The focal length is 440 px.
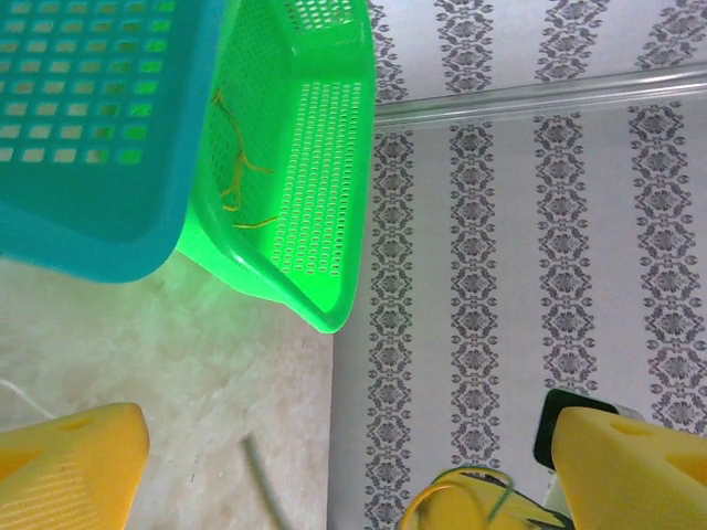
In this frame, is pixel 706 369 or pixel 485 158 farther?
pixel 485 158

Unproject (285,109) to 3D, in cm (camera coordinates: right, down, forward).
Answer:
(-6.8, -17.8, 48.7)

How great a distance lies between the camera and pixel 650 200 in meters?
0.633

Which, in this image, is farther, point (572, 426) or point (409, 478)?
point (409, 478)

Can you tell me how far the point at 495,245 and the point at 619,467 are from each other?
649 millimetres

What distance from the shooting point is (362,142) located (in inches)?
18.78

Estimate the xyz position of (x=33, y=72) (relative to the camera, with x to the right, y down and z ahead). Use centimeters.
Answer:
(-13.2, -8.3, 18.1)

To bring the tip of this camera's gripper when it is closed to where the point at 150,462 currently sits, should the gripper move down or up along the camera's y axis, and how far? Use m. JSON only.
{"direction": "down", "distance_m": 0.097}

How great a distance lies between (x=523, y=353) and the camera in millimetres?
650

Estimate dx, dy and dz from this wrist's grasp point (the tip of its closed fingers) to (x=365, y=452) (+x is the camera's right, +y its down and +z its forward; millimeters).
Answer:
(29, 259, 598)

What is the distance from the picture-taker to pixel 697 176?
619mm

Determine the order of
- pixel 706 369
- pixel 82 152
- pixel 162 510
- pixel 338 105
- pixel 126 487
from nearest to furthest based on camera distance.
1. pixel 126 487
2. pixel 82 152
3. pixel 162 510
4. pixel 338 105
5. pixel 706 369

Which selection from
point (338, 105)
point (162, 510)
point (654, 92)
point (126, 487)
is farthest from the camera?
point (654, 92)

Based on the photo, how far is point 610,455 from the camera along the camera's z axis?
0.248 ft

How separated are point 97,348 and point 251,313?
18.1 centimetres

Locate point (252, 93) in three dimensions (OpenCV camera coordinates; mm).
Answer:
(-91, -170, 419)

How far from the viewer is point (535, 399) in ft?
2.078

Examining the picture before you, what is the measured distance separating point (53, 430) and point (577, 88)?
781mm

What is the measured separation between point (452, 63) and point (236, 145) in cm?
41.1

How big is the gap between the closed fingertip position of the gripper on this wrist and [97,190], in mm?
133

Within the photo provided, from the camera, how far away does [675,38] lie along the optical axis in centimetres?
57.5

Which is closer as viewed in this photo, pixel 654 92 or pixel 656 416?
pixel 656 416

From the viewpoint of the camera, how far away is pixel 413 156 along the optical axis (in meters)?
0.758

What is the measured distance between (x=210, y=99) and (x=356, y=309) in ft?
1.883

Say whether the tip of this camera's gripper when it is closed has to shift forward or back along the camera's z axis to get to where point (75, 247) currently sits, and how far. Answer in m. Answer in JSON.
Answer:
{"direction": "forward", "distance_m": 0.030}

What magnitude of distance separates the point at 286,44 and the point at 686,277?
617 mm

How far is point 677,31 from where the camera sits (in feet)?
1.850
